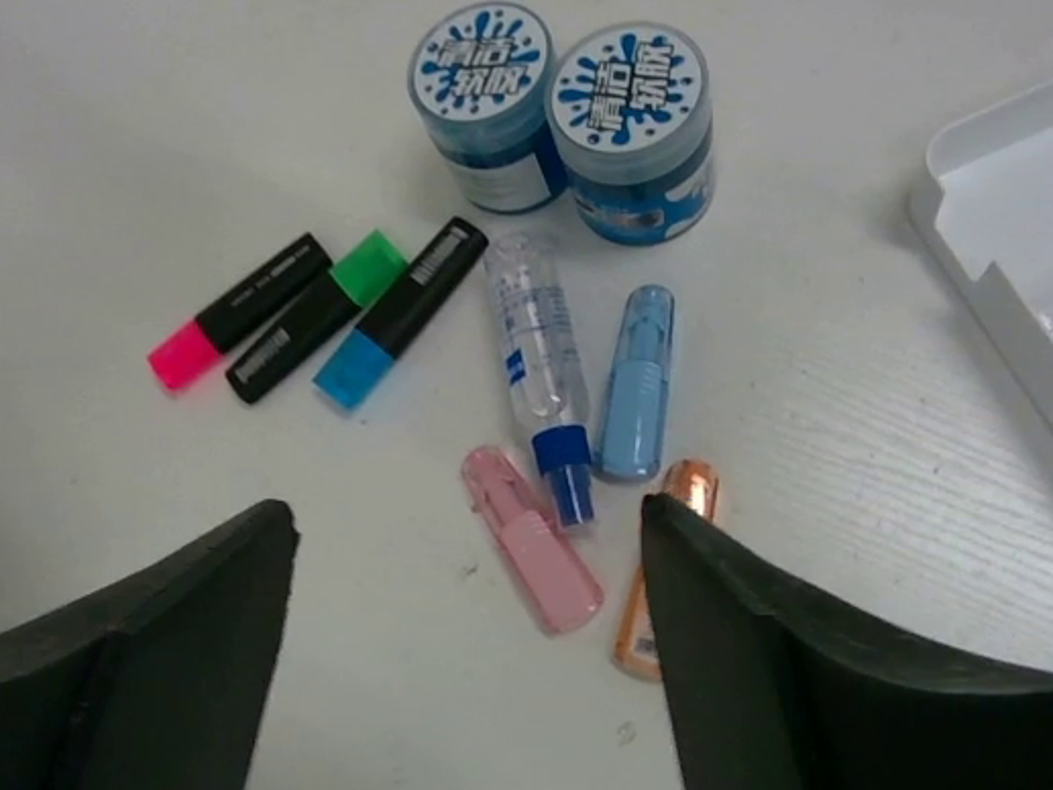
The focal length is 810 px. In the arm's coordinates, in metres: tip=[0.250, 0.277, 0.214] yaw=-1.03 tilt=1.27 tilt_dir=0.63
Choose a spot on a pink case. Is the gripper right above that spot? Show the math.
Pink case: pixel (565, 595)
Going straight down, the gripper lands at: (616, 628)
Offset right in the picture ≈ -0.018 m
Offset up in the picture ≈ 0.012 m
Picture right, in the arm's axes = (cos(yaw), sin(yaw)) = (cos(-1.03), sin(-1.03)) = (0.515, -0.857)
Picture up, in the arm's axes = (-sin(yaw), cos(yaw)) = (0.857, 0.515)
Move = offset right · picture right + offset up · picture up = -0.018 · (0.515, -0.857) + 0.012 · (0.857, 0.515) = (0.001, 0.022) m
Goal = tip + move = (0.250, 0.277) + (0.001, 0.022) = (0.251, 0.299) m
Length of the move = √(0.001² + 0.022²) = 0.022 m
Lined up (within 0.02 m)? 0.022 ≥ 0.02, so no
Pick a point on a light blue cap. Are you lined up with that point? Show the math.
Light blue cap: pixel (628, 455)
Going straight down, the gripper lands at: (616, 628)
Offset right in the picture ≈ 0.010 m
Offset up in the picture ≈ 0.066 m
Picture right, in the arm's axes = (cos(yaw), sin(yaw)) = (cos(-1.03), sin(-1.03)) = (0.515, -0.857)
Picture up, in the arm's axes = (-sin(yaw), cos(yaw)) = (0.857, 0.515)
Move = offset right · picture right + offset up · picture up = 0.010 · (0.515, -0.857) + 0.066 · (0.857, 0.515) = (0.062, 0.025) m
Goal = tip + move = (0.250, 0.277) + (0.062, 0.025) = (0.312, 0.302) m
Length of the move = √(0.062² + 0.025²) = 0.067 m
Lined up (within 0.02 m)? 0.067 ≥ 0.02, so no
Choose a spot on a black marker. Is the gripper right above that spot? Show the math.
Black marker: pixel (394, 322)
Going straight down, the gripper lands at: (616, 628)
Offset right in the picture ≈ -0.092 m
Offset up in the picture ≈ 0.140 m
Picture right, in the arm's axes = (cos(yaw), sin(yaw)) = (cos(-1.03), sin(-1.03)) = (0.515, -0.857)
Picture up, in the arm's axes = (-sin(yaw), cos(yaw)) = (0.857, 0.515)
Move = offset right · picture right + offset up · picture up = -0.092 · (0.515, -0.857) + 0.140 · (0.857, 0.515) = (0.073, 0.151) m
Goal = tip + move = (0.250, 0.277) + (0.073, 0.151) = (0.323, 0.428) m
Length of the move = √(0.073² + 0.151²) = 0.168 m
Lined up (within 0.02 m)? 0.168 ≥ 0.02, so no
